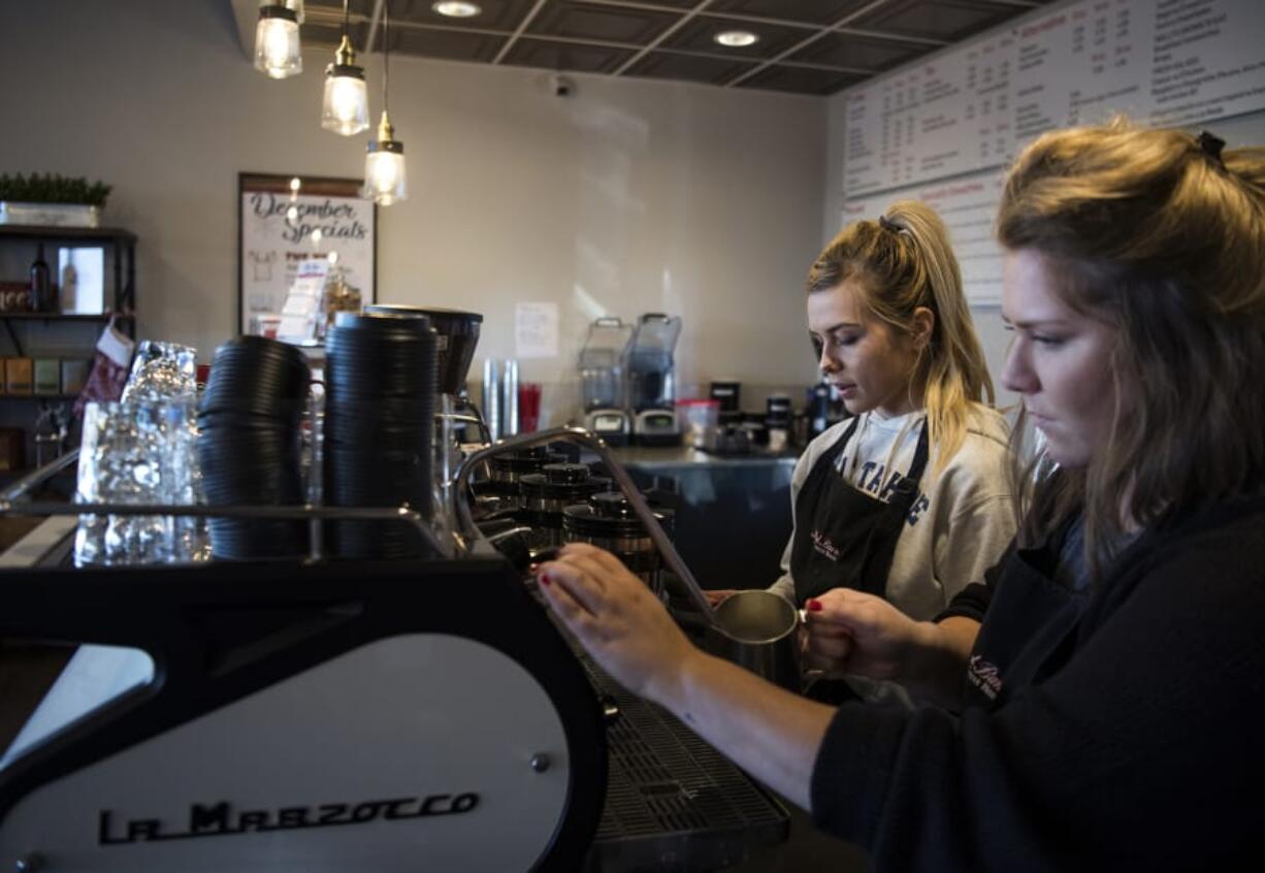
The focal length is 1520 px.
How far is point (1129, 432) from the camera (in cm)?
134.5
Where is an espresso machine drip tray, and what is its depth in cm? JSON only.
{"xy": [673, 794], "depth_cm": 149.8}
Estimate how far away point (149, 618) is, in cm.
124.5
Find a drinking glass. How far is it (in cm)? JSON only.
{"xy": [135, 477], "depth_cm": 140.3}
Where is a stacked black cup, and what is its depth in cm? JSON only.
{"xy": [380, 429], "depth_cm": 137.1}
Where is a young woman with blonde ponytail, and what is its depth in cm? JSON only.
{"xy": [899, 432], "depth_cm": 231.6}
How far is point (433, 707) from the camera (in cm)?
130.5
